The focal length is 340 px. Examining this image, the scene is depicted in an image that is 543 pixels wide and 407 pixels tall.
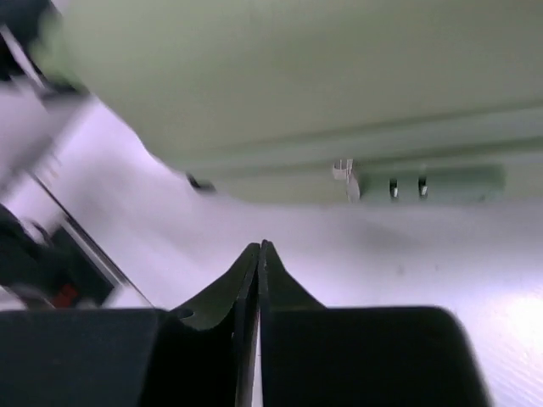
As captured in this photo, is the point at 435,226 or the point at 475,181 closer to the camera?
the point at 475,181

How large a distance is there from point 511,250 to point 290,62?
0.204 meters

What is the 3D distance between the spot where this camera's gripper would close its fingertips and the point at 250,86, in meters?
0.079

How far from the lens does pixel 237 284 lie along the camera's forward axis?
0.095m

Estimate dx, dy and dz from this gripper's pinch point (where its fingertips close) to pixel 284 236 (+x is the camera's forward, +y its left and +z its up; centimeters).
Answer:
(16.8, -1.6, -1.0)

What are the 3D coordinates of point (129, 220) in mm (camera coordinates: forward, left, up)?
(427, 184, -18)

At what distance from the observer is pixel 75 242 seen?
456 millimetres

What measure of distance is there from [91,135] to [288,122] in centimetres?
50.7

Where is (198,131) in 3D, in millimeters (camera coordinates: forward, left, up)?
(203, 45, 45)

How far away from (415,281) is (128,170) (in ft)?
1.303

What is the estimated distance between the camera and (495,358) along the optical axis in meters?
0.212

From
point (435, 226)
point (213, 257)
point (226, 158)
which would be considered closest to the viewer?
point (226, 158)

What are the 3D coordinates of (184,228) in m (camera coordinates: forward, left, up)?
(0.378, 0.100, -0.025)

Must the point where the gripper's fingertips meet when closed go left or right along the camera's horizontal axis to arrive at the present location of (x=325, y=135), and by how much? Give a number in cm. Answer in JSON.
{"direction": "right", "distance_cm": 3.3}

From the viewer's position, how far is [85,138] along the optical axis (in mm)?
569

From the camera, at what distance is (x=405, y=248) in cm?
26.5

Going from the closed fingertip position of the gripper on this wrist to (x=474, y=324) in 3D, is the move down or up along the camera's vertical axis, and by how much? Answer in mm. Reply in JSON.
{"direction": "down", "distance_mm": 61}

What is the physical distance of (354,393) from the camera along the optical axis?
2.8 centimetres

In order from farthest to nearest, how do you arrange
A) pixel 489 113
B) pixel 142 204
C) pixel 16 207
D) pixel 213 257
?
pixel 16 207 → pixel 142 204 → pixel 213 257 → pixel 489 113

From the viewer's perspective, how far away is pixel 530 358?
20.5cm

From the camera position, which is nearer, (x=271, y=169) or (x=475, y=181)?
(x=475, y=181)

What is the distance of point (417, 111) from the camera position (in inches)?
6.10

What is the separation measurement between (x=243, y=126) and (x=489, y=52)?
4.65 inches

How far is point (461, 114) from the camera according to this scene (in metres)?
0.151

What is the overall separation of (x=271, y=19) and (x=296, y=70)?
0.024m

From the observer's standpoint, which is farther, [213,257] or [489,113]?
[213,257]
